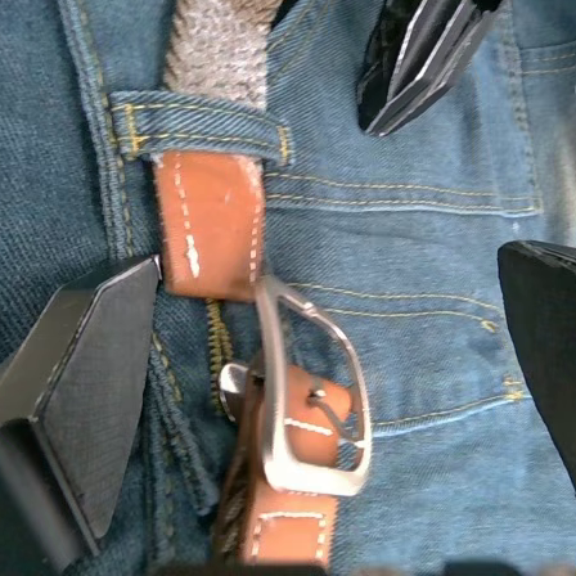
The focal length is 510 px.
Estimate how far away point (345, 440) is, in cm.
11.4
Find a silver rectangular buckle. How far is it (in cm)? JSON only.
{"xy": [288, 473], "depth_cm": 9.1}
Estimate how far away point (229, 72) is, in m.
0.12
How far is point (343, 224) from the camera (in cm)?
14.8
